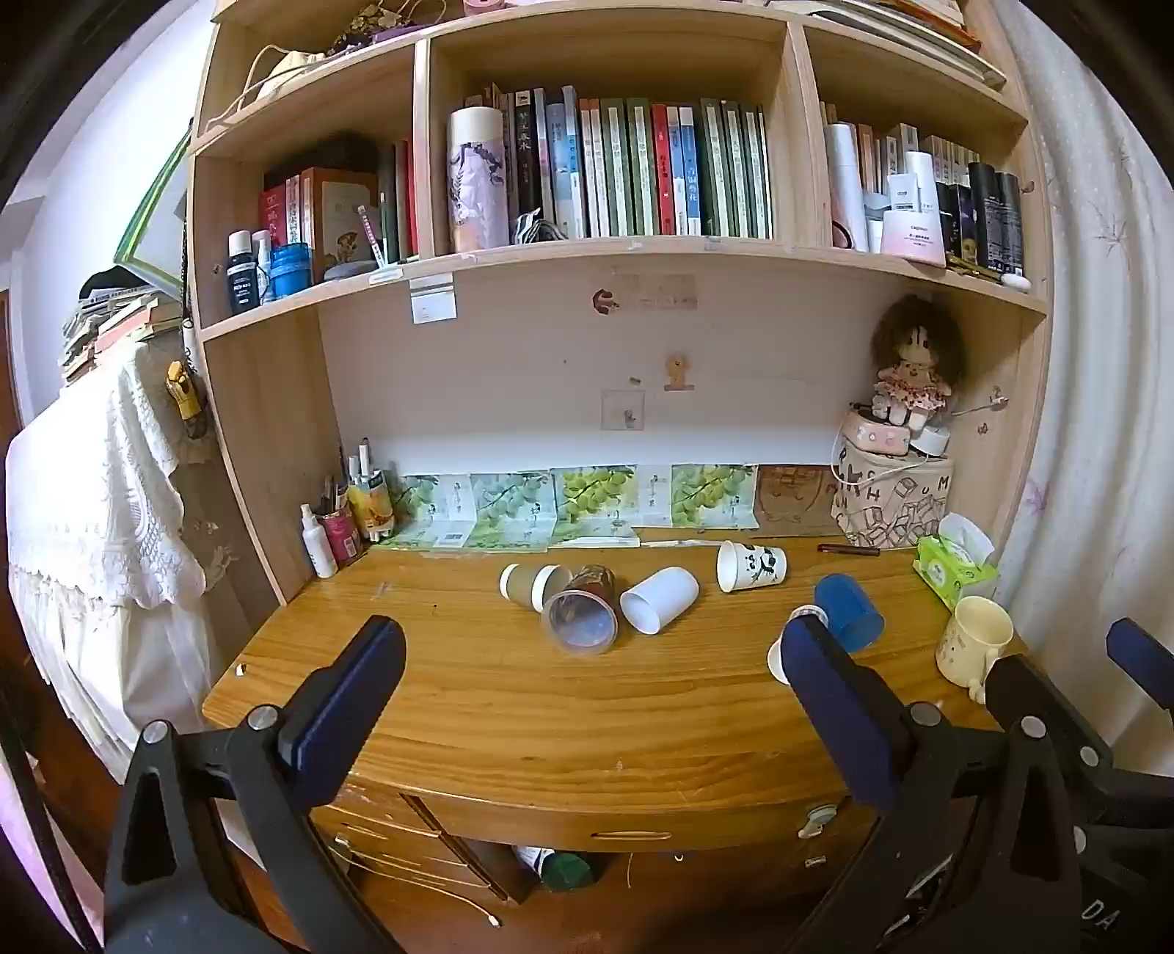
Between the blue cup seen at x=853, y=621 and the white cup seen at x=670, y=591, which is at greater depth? The white cup.
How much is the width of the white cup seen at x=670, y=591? 6.0 centimeters.
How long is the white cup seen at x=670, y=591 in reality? 10.3 centimeters.
